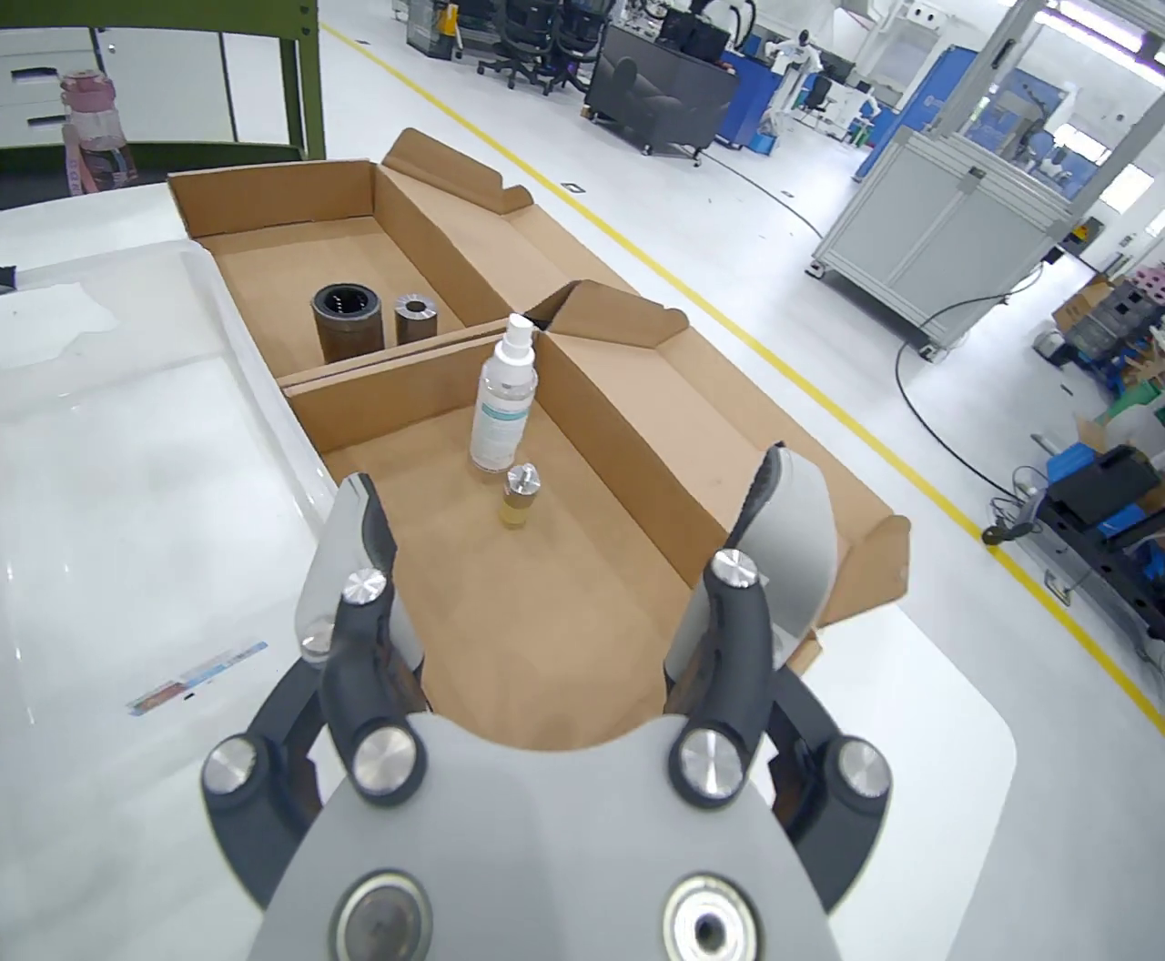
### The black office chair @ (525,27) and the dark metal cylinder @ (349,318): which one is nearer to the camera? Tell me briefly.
The dark metal cylinder sits closer.

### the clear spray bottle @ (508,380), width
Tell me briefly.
It measures about 3.9 cm.

